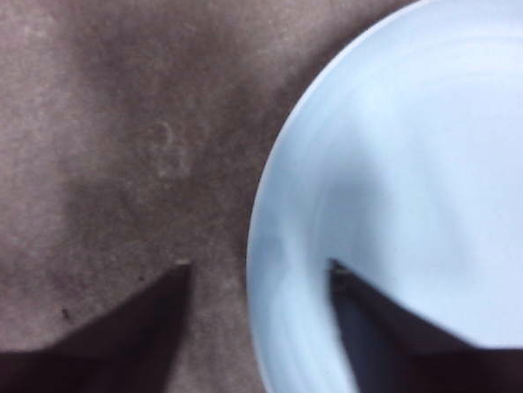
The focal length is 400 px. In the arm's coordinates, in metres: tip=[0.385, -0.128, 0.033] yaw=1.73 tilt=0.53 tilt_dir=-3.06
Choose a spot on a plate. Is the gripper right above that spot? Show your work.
Plate: pixel (400, 173)
Spot straight below the gripper: (259, 273)
Offset right in the picture ≈ 0.058 m
Offset up in the picture ≈ 0.038 m
Picture right, in the arm's axes = (cos(yaw), sin(yaw)) = (cos(1.73), sin(1.73)) = (-0.159, 0.987)
Picture up, in the arm's axes = (-sin(yaw), cos(yaw)) = (-0.987, -0.159)
Move = offset right * picture right + offset up * picture up = 0.058 * (-0.159, 0.987) + 0.038 * (-0.987, -0.159) = (-0.047, 0.051) m
Target = tip + move = (0.385, -0.128) + (-0.047, 0.051) = (0.338, -0.077) m
Length of the move = sqrt((-0.047)^2 + 0.051^2) = 0.069 m
Lined up (within 0.02 m)? 0.069 >= 0.02, so no
